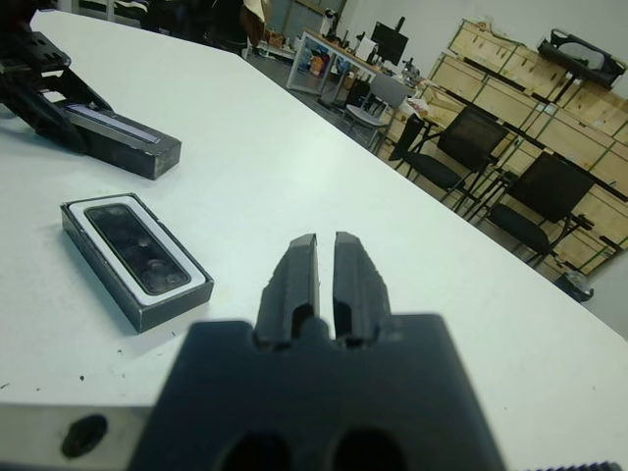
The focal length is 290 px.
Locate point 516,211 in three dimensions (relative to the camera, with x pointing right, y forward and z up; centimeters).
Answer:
(155.7, 234.9, 32.7)

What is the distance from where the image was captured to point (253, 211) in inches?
12.53

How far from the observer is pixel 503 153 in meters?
2.441

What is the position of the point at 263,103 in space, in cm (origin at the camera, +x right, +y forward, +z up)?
(-12.7, 61.2, 31.2)

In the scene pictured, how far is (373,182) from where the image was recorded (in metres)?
0.541

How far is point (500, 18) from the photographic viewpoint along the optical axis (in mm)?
2570

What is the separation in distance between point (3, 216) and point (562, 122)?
2.995 m

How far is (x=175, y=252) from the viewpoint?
20.4 centimetres

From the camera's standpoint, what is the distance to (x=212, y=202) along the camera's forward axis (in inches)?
11.86

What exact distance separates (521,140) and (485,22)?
1.083 meters

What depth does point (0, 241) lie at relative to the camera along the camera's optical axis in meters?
0.180

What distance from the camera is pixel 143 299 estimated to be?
17.0 centimetres

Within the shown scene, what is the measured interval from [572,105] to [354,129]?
5.769 ft

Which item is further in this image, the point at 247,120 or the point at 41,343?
the point at 247,120

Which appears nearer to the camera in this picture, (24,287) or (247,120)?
(24,287)

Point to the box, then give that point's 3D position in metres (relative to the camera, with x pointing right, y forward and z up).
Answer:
(94, 254), at (-0.145, 0.183, -0.002)

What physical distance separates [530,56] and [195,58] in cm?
273.9

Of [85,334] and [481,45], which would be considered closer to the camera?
[85,334]
